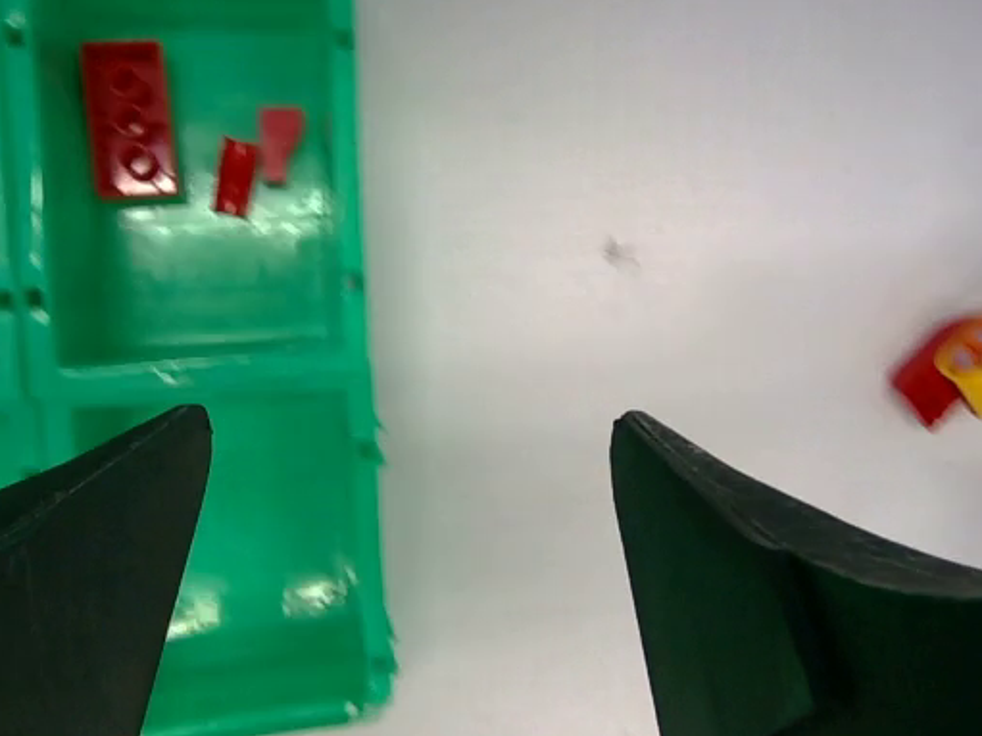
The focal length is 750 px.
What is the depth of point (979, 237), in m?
0.423
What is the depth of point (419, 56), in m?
0.354
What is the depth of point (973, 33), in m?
0.409
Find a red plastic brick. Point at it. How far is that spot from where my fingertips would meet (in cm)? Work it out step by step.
Where the fingertips would meet: pixel (404, 424), depth ≈ 14.9 cm
Red plastic brick: pixel (122, 72), depth ≈ 30.8 cm
Ahead = object depth - fingertip depth = 30.8 - 14.9 = 15.9 cm
Right of the fingertips ≈ -12.3 cm
Down from the fingertips ≈ -12.7 cm
Distance = √(ahead² + right² + down²) = √(15.9² + (-12.3)² + (-12.7)²) = 23.8 cm
